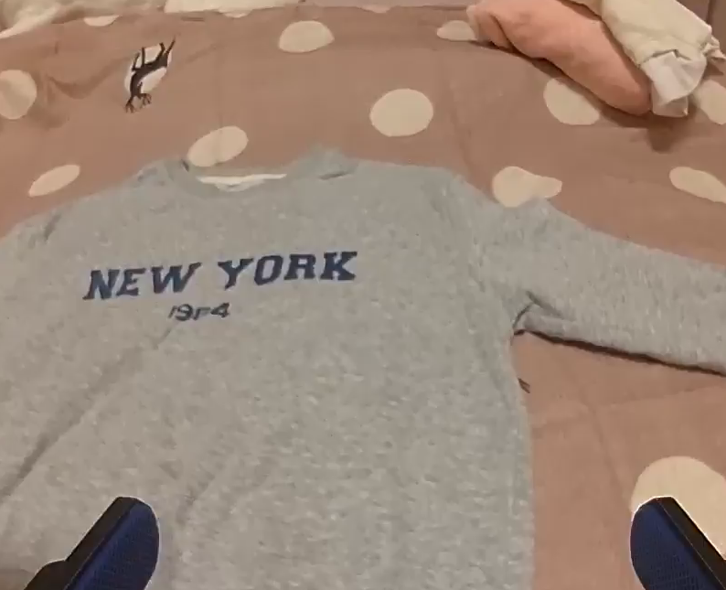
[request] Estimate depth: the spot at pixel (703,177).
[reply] 50.8 centimetres
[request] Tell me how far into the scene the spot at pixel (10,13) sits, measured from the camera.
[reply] 66.2 centimetres
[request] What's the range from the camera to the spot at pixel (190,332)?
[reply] 38.0 centimetres
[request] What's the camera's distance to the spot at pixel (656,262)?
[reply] 40.3 centimetres
